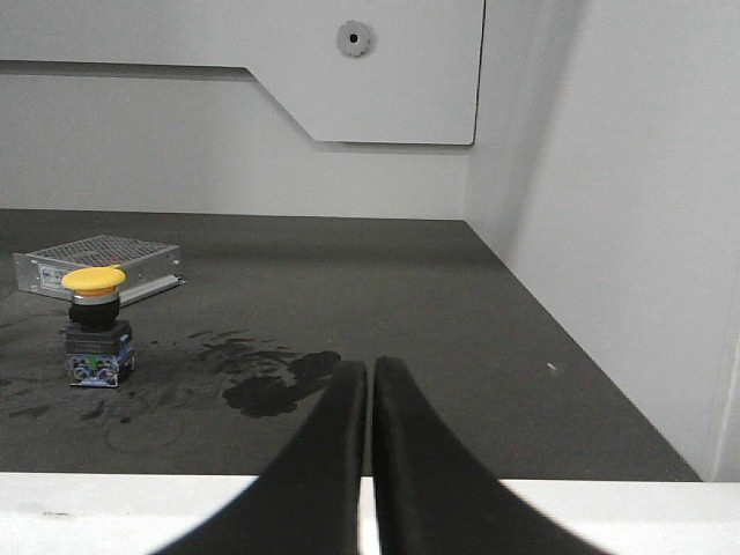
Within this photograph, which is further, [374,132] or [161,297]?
[374,132]

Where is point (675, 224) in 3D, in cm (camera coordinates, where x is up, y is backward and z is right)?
(2.0, -35.1, 18.7)

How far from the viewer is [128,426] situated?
347mm

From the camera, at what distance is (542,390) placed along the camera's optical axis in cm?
40.3

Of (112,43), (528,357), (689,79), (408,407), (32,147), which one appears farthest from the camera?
(32,147)

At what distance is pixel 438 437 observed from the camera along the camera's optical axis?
8.6 cm

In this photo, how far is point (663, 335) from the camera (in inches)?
14.11

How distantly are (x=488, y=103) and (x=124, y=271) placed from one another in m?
0.563

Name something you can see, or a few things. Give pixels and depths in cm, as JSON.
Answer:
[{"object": "yellow switch", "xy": [96, 327], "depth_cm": 38.3}]

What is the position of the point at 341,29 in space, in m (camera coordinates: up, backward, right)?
(0.349, -0.878, -0.041)

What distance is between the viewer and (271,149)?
963mm

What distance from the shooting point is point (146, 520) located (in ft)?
0.783

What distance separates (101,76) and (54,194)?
219mm

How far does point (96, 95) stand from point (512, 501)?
1017 millimetres

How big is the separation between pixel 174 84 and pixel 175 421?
71.6 cm

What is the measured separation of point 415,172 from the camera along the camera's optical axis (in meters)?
0.982

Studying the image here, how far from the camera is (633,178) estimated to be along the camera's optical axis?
16.00 inches
